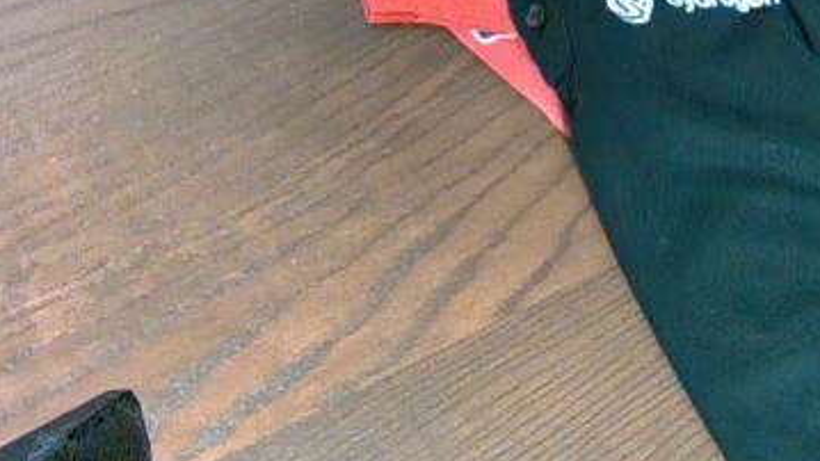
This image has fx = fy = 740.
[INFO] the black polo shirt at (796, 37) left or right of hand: right
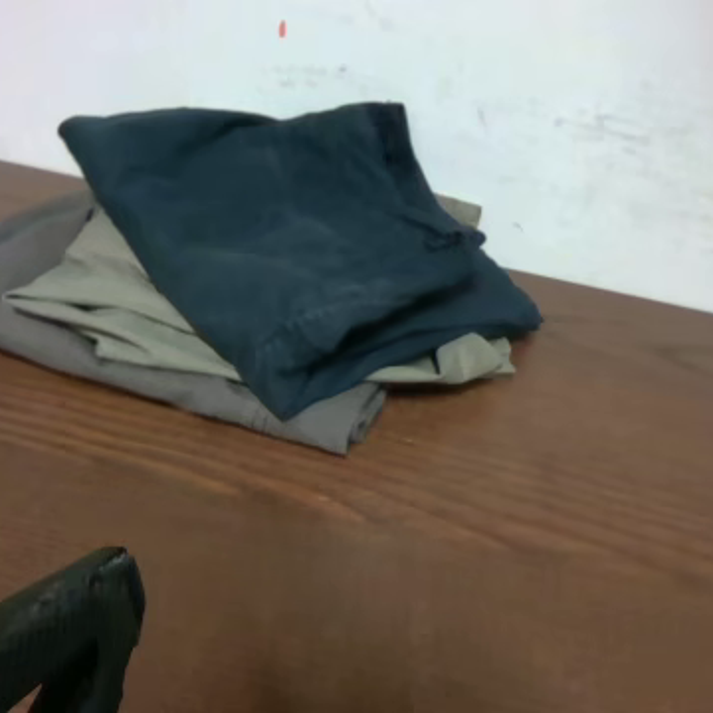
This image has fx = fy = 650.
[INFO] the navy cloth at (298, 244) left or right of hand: left
